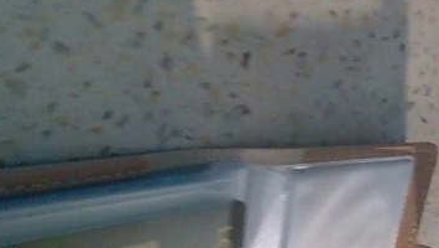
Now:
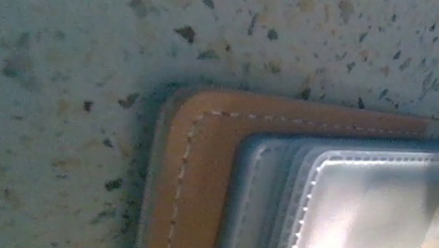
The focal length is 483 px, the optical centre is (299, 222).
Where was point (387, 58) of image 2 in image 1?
[95, 119]
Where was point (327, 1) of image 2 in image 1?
out of view
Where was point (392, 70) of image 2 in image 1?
[107, 128]
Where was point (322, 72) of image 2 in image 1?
[9, 143]
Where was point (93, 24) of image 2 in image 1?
out of view
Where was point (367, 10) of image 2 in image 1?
[48, 83]
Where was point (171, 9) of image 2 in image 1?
out of view
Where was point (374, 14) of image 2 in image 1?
[57, 85]
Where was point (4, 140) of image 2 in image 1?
out of view
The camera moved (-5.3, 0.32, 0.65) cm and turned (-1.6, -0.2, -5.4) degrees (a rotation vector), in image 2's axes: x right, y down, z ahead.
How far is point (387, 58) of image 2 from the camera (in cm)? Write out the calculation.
Match in image 1: (95, 119)
Lens distortion: small
With the camera's turn undone = (95, 119) rotated by (1.6, 0.2, 5.4) degrees = (107, 86)
Shift in x = 107 - 387 = -280 px
Pixels from centre = 107 - 299 = -192 px
Depth = (focal length * move right - pixels from centre * move ahead) / shift = (483 * (-5.3) - (-192) * 0.65) / (-280) = (-2559.9 - (-124.8)) / (-280) = -2435.1 / (-280) = 8.7 cm
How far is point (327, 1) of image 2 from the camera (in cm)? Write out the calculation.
Match in image 1: out of view, so can't triangulate
Depth: about 7.2 cm
